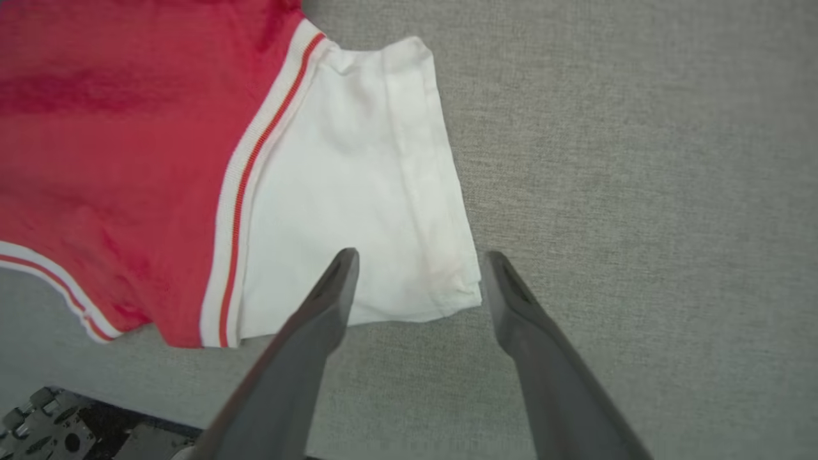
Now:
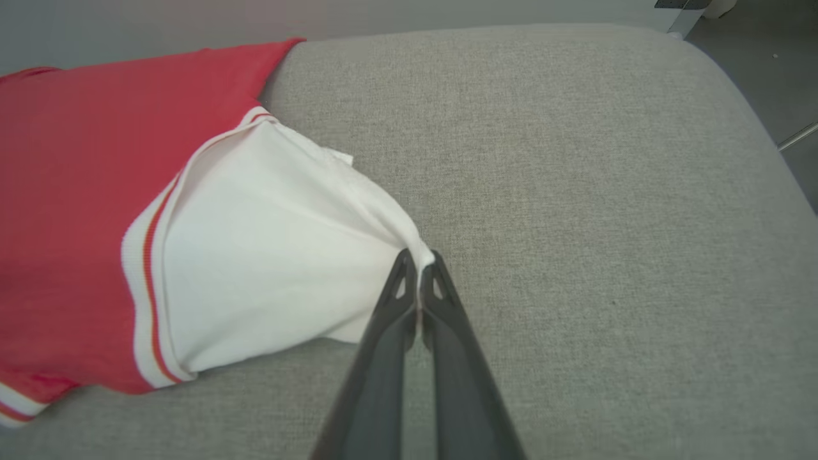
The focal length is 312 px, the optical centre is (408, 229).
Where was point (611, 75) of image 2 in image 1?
out of view
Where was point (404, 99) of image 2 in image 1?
out of view
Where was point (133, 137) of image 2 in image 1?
out of view
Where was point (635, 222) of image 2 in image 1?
out of view
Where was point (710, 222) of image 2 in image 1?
out of view
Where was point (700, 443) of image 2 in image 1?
out of view
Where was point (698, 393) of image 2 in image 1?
out of view
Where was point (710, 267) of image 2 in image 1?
out of view
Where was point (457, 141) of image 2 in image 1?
out of view
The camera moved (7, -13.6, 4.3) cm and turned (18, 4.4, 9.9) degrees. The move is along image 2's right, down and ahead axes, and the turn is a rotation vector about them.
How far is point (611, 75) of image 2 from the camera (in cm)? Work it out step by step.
Match in image 1: out of view, so can't triangulate
Depth by eye ≈ 22.0 cm
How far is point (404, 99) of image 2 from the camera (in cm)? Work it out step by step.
Match in image 1: out of view, so can't triangulate
Depth by eye ≈ 21.0 cm
